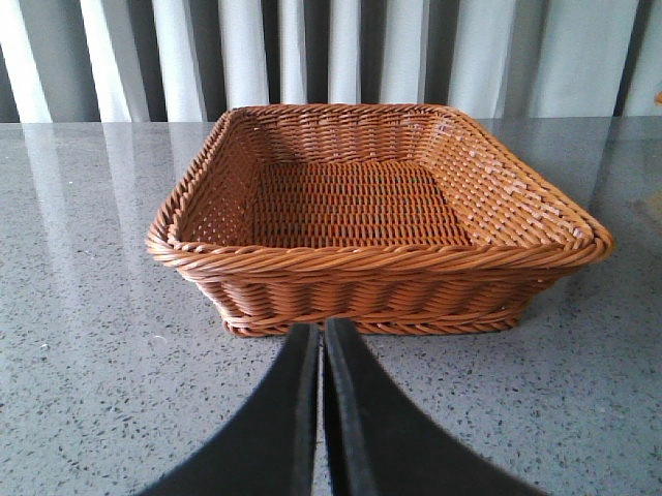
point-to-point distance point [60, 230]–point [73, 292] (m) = 0.11
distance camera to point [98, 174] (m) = 0.55
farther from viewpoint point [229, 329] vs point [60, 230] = point [60, 230]
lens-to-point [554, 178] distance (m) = 0.54
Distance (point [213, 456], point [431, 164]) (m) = 0.48
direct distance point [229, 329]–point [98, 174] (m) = 0.34
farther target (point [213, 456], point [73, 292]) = point [73, 292]
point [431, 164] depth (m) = 0.52
